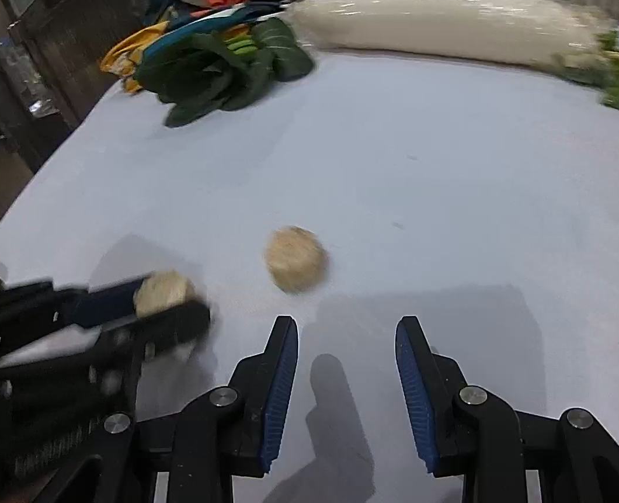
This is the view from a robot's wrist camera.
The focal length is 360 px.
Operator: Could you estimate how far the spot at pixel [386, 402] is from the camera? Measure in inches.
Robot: 5.0
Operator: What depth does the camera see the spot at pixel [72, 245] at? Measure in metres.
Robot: 0.251
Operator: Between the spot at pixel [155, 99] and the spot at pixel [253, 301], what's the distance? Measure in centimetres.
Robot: 33.8
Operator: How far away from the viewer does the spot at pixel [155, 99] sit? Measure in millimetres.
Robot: 383
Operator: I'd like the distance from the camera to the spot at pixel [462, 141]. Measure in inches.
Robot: 7.8
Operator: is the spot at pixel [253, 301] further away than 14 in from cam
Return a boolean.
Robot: false
